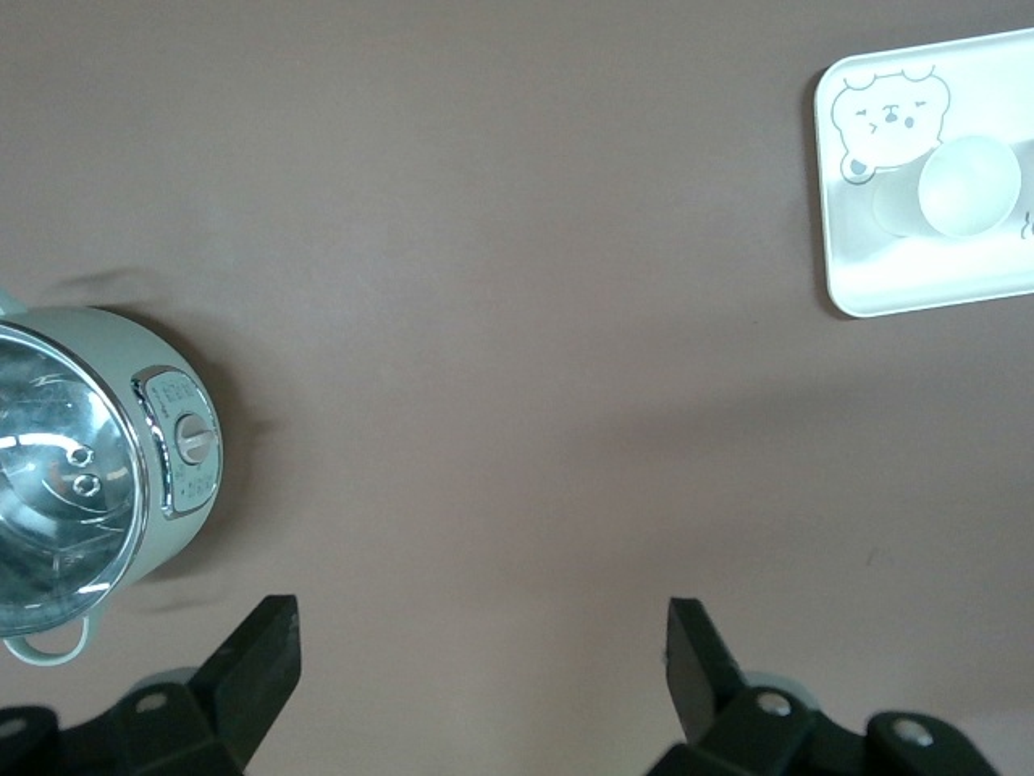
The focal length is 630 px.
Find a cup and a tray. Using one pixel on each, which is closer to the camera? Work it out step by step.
Cup: pixel (957, 193), depth ≈ 47.9 cm
Tray: pixel (889, 105), depth ≈ 53.9 cm
Comparison: 47.9 < 53.9
Closer to the camera: cup
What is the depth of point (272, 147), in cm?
54.4
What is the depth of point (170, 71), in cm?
53.4
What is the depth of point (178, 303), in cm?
56.3
